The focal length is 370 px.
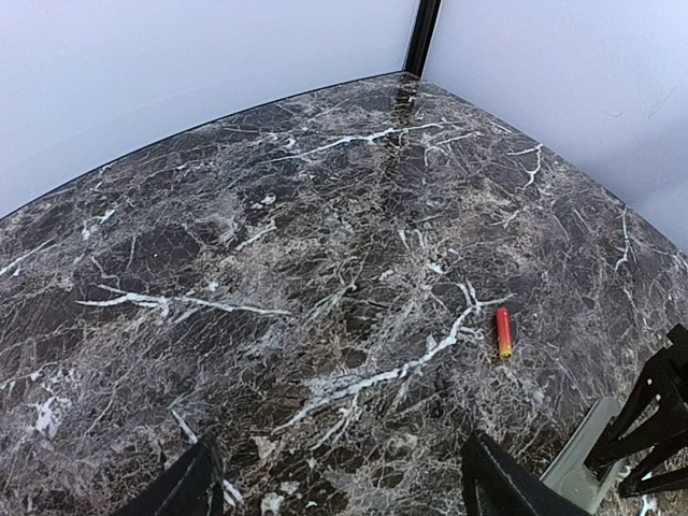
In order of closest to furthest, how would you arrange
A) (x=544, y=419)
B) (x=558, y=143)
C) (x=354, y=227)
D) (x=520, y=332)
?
(x=544, y=419) → (x=520, y=332) → (x=354, y=227) → (x=558, y=143)

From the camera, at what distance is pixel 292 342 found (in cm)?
24.7

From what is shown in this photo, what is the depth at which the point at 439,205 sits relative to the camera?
1.206ft

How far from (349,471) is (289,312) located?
0.390 ft

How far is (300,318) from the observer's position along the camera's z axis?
26.1 centimetres

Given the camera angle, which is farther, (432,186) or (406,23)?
(406,23)

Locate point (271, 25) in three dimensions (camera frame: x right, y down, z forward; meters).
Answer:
(-0.086, -0.318, 0.426)

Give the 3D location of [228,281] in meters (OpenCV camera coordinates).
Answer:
(-0.082, 0.016, 0.274)

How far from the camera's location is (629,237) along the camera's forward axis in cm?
39.5

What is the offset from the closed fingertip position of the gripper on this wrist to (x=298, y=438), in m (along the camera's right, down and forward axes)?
(-0.025, 0.053, 0.111)

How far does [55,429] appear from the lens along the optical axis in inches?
6.86

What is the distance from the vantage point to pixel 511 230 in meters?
0.36

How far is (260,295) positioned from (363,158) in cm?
21.6

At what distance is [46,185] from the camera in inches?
13.01

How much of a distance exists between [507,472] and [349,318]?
202mm

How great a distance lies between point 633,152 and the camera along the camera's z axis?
46.2 centimetres

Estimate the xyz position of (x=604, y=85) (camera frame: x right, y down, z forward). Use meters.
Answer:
(0.446, -0.288, 0.449)

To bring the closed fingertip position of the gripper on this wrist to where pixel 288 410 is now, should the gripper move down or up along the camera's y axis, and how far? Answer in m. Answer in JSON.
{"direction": "down", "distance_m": 0.039}

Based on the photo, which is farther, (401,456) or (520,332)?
(520,332)

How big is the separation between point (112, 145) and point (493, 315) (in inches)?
17.57

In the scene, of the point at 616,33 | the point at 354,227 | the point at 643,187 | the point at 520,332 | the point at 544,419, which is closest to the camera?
the point at 544,419

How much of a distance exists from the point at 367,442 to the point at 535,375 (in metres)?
0.14

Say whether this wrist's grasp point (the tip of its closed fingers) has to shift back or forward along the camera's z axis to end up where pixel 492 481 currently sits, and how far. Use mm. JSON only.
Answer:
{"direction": "back", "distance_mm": 22}

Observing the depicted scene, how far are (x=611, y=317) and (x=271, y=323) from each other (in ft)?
1.06

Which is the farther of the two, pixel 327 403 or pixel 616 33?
pixel 616 33

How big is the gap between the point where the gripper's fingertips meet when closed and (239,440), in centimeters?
13.2

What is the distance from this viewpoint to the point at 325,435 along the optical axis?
8.14 inches
